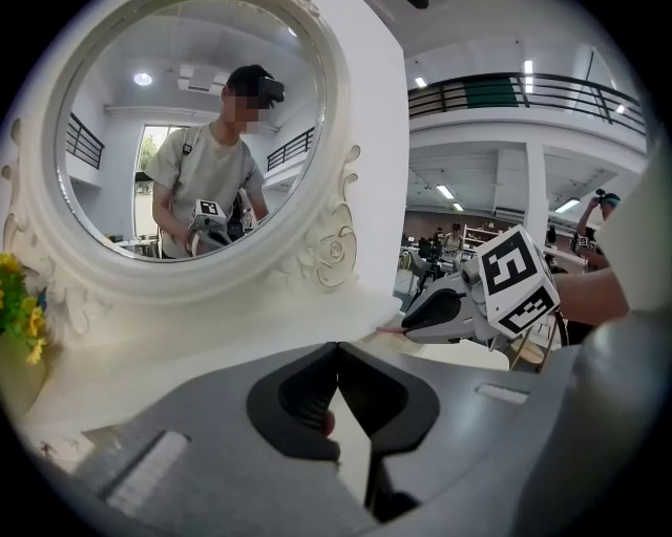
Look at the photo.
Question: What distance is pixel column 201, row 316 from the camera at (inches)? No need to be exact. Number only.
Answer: 7

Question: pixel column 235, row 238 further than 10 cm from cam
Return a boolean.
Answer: true

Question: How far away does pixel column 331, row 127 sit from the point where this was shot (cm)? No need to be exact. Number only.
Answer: 23

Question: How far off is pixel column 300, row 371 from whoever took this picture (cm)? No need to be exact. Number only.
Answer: 7

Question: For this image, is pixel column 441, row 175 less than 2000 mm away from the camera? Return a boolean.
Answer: false

